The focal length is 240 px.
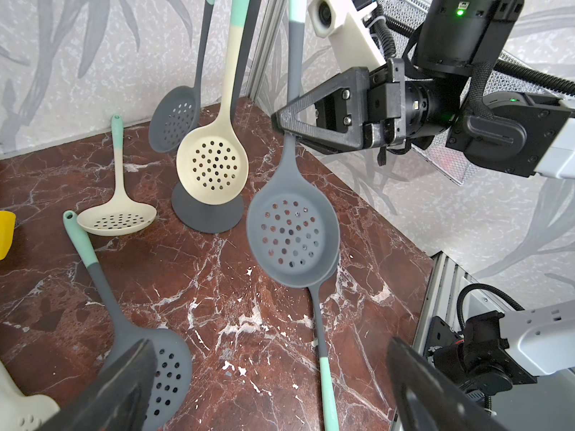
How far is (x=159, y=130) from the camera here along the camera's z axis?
36.1 cm

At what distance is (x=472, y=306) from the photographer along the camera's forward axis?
59.4cm

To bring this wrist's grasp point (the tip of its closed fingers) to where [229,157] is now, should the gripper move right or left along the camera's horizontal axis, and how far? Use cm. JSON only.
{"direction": "left", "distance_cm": 7.7}

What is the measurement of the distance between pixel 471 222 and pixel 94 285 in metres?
0.79

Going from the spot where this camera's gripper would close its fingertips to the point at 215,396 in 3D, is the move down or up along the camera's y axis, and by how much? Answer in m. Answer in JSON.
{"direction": "down", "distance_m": 0.169}

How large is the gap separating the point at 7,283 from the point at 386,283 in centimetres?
62.9

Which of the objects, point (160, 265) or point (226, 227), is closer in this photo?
point (160, 265)

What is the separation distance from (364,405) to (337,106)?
40.6cm

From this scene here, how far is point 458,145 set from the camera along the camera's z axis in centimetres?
25.1

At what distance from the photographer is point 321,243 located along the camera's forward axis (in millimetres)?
227

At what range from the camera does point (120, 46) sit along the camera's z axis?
0.43 meters

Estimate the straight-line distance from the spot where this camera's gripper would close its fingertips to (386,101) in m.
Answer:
0.20

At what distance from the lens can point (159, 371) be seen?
0.27 meters

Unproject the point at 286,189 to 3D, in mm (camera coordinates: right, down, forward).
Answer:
(-2, -23, 232)

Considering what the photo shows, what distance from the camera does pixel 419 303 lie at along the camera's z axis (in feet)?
1.81

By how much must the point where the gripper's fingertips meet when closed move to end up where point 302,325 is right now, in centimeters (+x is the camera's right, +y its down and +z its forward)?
(2.9, 12.4, 31.7)

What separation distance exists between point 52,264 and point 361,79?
1.431 feet

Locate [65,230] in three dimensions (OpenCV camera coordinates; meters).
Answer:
(-0.333, 0.021, 0.341)

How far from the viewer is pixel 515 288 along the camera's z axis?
641mm

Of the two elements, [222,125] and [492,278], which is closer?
[222,125]

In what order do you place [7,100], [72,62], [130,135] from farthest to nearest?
[130,135] > [72,62] > [7,100]

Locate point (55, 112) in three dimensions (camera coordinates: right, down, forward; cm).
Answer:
(-41.7, -17.4, 40.7)

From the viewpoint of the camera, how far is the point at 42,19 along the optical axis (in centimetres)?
32.6

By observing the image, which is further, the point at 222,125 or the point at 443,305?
the point at 443,305

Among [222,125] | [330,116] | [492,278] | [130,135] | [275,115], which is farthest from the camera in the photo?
[492,278]

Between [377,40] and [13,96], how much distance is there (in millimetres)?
528

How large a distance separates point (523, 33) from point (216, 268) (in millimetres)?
663
